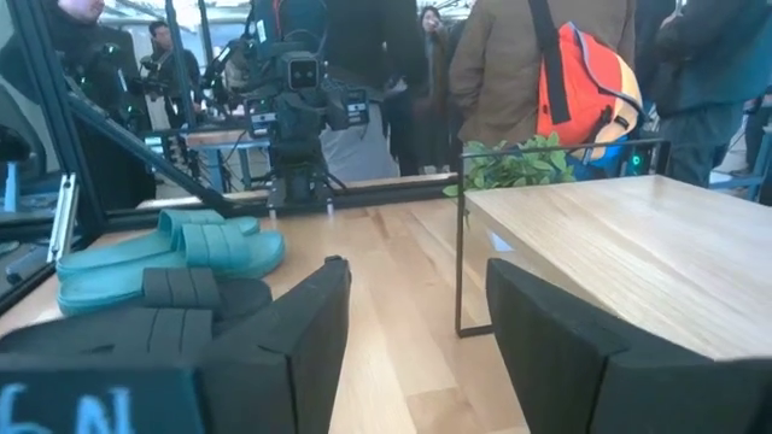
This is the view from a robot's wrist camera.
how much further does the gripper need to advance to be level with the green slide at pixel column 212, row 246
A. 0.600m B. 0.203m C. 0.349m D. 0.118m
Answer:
C
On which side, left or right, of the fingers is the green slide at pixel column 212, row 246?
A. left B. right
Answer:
A
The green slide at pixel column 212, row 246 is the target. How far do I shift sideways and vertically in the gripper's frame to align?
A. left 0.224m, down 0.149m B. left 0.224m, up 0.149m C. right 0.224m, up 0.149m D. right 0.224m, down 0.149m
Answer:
A
